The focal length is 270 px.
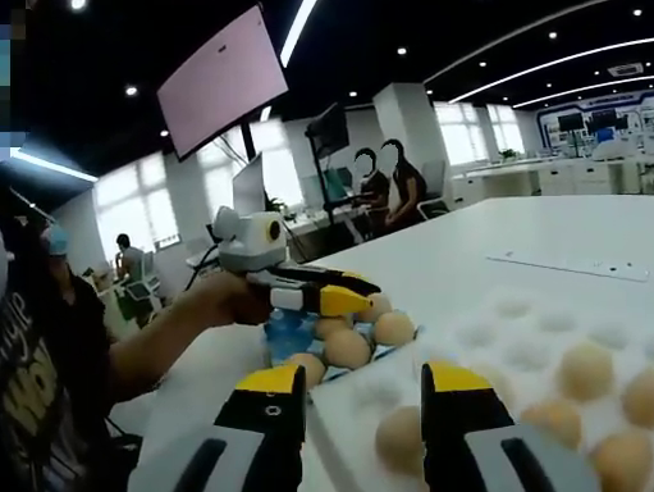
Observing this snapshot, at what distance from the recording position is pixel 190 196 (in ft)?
14.296

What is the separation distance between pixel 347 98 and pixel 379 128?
102.6 cm

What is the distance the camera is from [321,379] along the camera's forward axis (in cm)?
20.2

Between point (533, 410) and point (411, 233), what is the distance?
2.400ft

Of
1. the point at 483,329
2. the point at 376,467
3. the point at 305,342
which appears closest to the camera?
the point at 376,467

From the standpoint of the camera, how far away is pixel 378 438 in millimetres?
117

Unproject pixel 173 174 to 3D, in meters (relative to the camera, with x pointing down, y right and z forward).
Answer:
(-1.248, -2.827, 4.228)

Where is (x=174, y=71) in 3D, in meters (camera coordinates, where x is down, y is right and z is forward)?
(-0.681, -0.639, 0.787)

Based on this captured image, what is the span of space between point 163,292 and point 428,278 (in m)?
4.915

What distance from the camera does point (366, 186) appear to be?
2734mm

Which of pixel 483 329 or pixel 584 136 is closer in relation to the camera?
pixel 483 329

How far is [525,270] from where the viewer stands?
317 millimetres

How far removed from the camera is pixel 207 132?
2.821 ft

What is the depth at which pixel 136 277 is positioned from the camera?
10.056 feet

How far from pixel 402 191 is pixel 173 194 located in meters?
3.990

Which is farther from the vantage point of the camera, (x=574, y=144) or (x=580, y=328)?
(x=574, y=144)

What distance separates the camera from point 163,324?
28.1cm

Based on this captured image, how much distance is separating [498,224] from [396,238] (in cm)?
30.1

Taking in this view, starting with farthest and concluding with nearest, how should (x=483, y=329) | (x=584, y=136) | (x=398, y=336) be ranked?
(x=584, y=136), (x=398, y=336), (x=483, y=329)

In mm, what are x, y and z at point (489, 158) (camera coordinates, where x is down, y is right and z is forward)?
(-2072, 3745, 5251)

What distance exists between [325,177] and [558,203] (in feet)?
5.273

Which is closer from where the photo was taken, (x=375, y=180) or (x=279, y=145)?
(x=375, y=180)

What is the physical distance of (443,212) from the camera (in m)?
2.231
